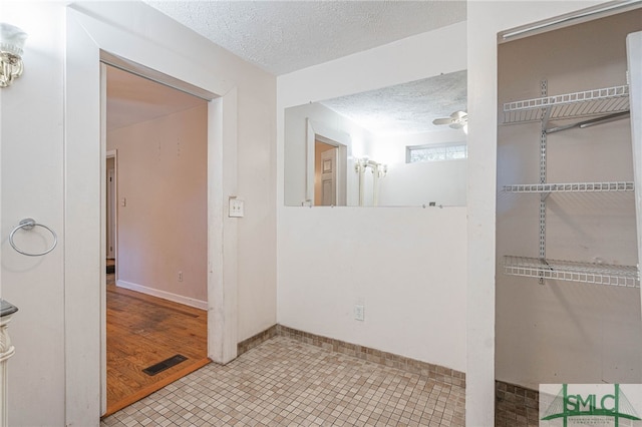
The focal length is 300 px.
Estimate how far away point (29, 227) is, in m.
1.28
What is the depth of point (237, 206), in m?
2.24
